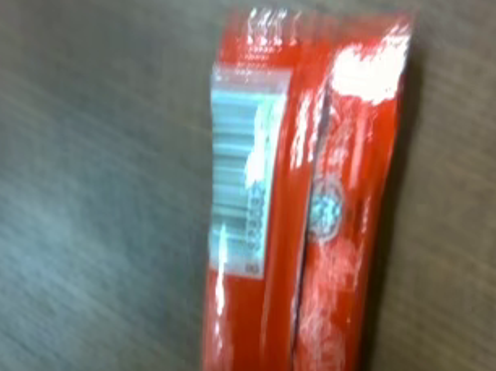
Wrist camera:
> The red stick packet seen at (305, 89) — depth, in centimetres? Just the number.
7.5
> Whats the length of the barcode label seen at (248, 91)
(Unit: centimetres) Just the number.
3.1
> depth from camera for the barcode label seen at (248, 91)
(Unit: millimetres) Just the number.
78
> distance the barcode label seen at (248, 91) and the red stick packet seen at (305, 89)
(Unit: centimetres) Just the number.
0.8
